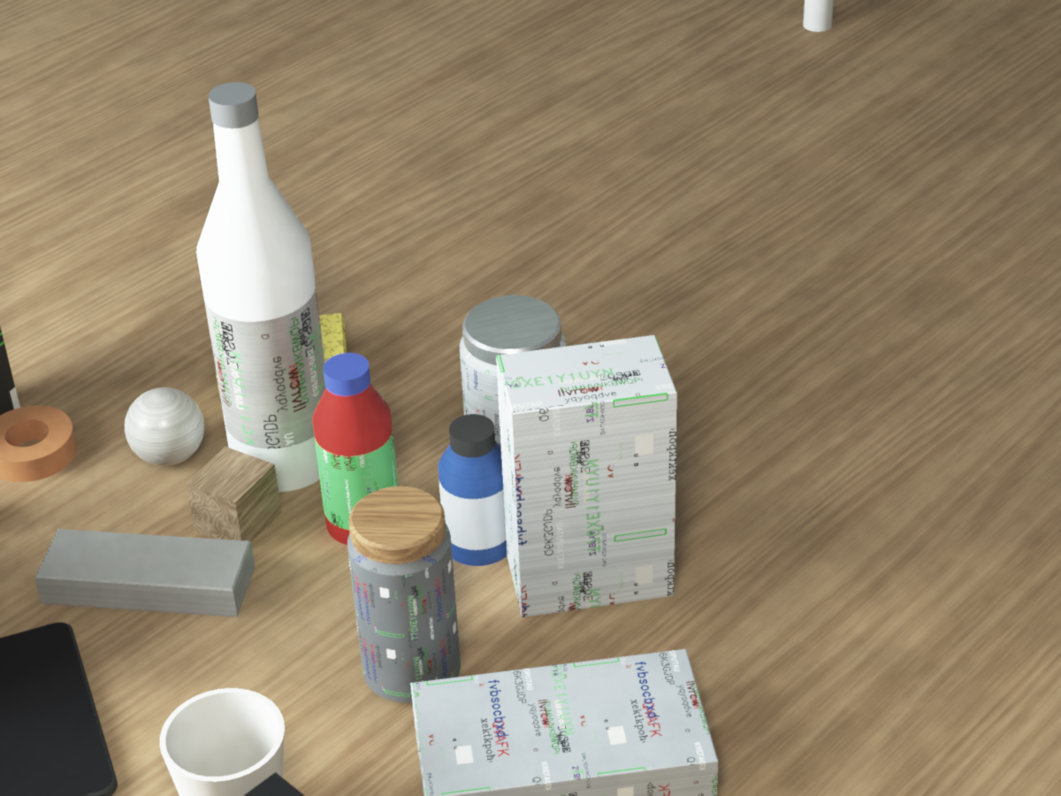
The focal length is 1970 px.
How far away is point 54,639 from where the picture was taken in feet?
4.213

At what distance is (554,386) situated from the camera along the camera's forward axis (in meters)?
1.211

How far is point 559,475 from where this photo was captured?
4.029 ft

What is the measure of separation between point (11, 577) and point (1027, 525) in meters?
0.697

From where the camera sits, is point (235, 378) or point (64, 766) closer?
point (64, 766)

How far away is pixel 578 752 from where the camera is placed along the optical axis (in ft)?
3.787

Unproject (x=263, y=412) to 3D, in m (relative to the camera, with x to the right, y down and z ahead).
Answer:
(-0.185, 0.010, 1.363)

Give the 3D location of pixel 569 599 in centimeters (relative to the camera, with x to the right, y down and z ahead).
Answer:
(2.6, 13.2, 129.4)

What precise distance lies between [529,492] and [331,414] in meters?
0.155

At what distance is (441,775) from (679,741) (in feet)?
0.463

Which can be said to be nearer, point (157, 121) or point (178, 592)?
point (178, 592)

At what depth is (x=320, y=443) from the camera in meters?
1.315

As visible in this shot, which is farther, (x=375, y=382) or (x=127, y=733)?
(x=375, y=382)

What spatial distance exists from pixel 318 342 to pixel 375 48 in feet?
2.126

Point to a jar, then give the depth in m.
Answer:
(403,591), 1.174 m

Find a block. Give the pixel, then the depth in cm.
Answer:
(233,496), 133.7 cm

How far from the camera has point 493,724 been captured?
1174 millimetres

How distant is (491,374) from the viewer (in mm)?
1346

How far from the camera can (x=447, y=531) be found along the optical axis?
3.917 feet
